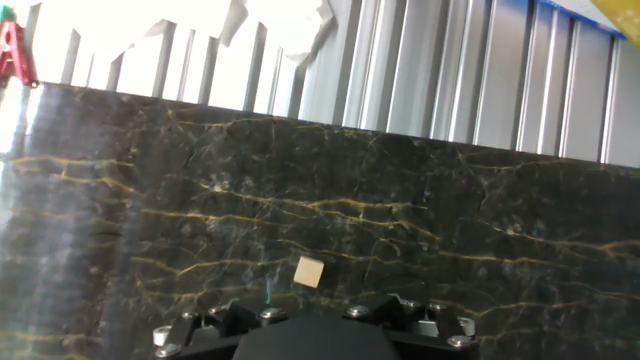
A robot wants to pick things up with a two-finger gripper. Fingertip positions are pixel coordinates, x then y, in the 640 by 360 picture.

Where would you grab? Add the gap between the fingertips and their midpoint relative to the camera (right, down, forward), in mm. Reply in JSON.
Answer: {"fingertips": [[285, 263], [332, 277]], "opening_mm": 42, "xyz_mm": [-12, 81, 383]}

